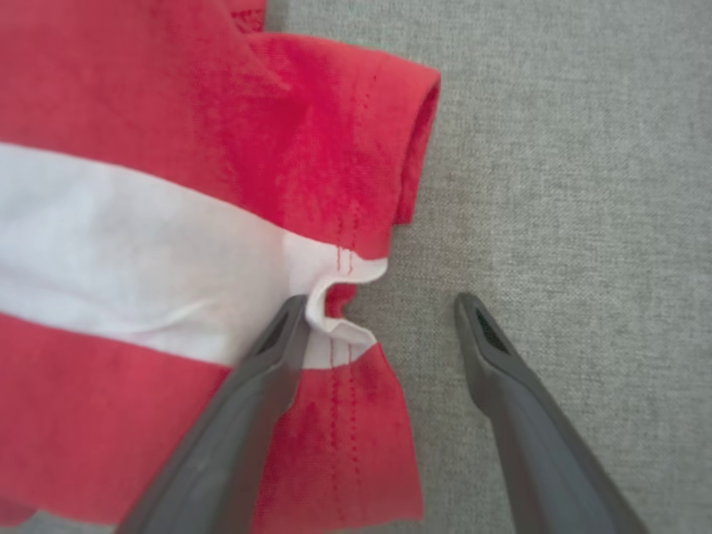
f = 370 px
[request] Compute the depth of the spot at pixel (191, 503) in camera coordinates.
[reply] 2.1 in
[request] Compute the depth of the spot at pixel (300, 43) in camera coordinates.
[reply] 3.7 in
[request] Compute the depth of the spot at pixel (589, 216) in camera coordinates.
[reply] 3.7 in
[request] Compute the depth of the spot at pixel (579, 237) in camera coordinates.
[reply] 3.7 in
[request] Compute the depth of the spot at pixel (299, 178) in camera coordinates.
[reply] 4.0 in
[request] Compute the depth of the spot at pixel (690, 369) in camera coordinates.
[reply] 3.3 in
